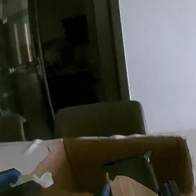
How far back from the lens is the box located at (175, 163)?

~0.31 metres

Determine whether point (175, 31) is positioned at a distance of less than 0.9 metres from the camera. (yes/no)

no

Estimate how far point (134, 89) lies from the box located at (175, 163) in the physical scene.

~1.12 metres

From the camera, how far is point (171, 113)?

~1.39 metres

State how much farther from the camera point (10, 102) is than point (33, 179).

~1.73 metres

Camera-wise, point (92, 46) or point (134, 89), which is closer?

point (134, 89)

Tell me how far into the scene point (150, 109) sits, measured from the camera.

~1.42 metres

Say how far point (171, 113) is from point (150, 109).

~0.16 metres

